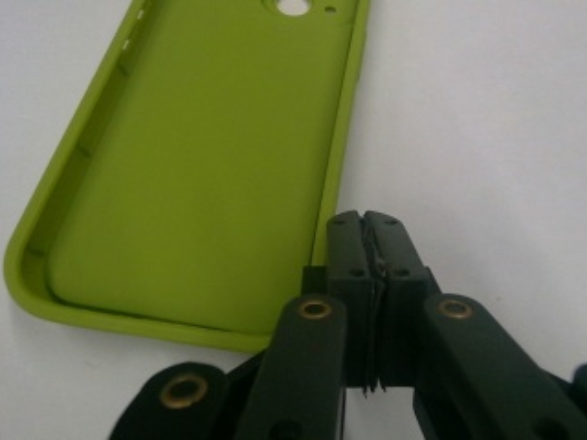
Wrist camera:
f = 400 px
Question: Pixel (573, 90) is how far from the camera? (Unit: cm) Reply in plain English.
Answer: It's roughly 13.8 centimeters from the lens.

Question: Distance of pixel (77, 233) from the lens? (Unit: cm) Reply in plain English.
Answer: About 11.0 centimeters from the camera.

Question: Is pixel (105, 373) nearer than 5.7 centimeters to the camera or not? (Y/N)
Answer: N

